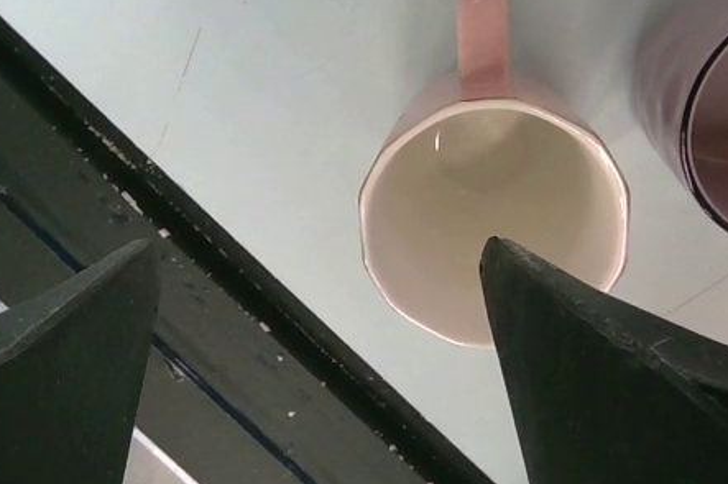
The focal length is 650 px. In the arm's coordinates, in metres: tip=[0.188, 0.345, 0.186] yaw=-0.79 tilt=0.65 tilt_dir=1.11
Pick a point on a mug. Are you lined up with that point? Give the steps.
Mug: pixel (487, 158)
Spot straight below the gripper: (363, 185)
Gap right in the picture ≈ 0.038 m
Gap up in the picture ≈ -0.017 m (measured parallel to the ground, though from here the point appears above the landing spot)
Picture right, in the arm's axes = (cos(yaw), sin(yaw)) = (cos(-0.79), sin(-0.79)) = (0.704, -0.710)
Picture up, in the arm's axes = (-sin(yaw), cos(yaw)) = (0.710, 0.704)
Move = gap right × picture right + gap up × picture up = 0.038 × (0.704, -0.710) + (-0.017) × (0.710, 0.704) = (0.015, -0.039) m
Goal = tip + move = (0.188, 0.345) + (0.015, -0.039) = (0.203, 0.306) m
Length of the move = √(0.015² + (-0.039)²) = 0.042 m
Lined up (within 0.02 m)? 0.042 ≥ 0.02, so no
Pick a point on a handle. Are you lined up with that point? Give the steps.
Handle: pixel (483, 33)
Spot straight below the gripper: (363, 185)
Gap right in the picture ≈ 0.034 m
Gap up in the picture ≈ 0.045 m
Picture right, in the arm's axes = (cos(yaw), sin(yaw)) = (cos(-0.79), sin(-0.79)) = (0.704, -0.710)
Picture up, in the arm's axes = (-sin(yaw), cos(yaw)) = (0.710, 0.704)
Move = gap right × picture right + gap up × picture up = 0.034 × (0.704, -0.710) + 0.045 × (0.710, 0.704) = (0.056, 0.008) m
Goal = tip + move = (0.188, 0.345) + (0.056, 0.008) = (0.244, 0.353) m
Length of the move = √(0.056² + 0.008²) = 0.057 m
Lined up (within 0.02 m)? 0.057 ≥ 0.02, so no
